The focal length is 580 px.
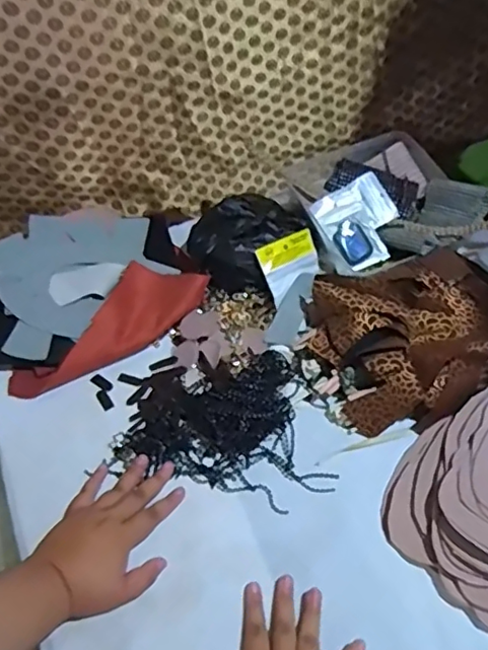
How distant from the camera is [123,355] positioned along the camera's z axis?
27.67 inches

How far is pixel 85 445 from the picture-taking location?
2.150 ft

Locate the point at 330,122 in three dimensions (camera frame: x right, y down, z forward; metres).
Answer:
(0.126, -0.295, 0.855)

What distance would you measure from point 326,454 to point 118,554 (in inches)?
9.67

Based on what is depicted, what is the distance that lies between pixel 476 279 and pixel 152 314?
387 mm

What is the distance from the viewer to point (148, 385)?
68.4 centimetres

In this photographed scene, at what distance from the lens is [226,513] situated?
2.014ft

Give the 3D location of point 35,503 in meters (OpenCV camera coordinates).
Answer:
(-0.227, 0.194, 0.625)

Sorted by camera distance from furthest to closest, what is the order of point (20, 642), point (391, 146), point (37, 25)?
point (391, 146)
point (37, 25)
point (20, 642)

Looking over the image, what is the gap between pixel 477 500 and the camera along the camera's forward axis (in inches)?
22.50

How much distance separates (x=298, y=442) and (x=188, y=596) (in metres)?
0.200

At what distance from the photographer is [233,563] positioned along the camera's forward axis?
1.932ft

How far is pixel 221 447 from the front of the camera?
0.642m

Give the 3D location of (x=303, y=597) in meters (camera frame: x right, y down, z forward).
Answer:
(0.059, 0.267, 0.559)

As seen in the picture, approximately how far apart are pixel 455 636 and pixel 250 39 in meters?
0.696

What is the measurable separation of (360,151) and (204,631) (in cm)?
64.9

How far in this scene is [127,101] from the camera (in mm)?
727

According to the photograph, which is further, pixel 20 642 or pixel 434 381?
pixel 434 381

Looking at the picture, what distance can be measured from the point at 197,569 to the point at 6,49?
0.573 metres

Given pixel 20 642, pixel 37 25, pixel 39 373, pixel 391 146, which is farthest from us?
pixel 391 146

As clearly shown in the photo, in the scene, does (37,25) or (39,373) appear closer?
(37,25)

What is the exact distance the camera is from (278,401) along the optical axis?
0.662 metres

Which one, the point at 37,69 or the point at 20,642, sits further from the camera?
the point at 37,69
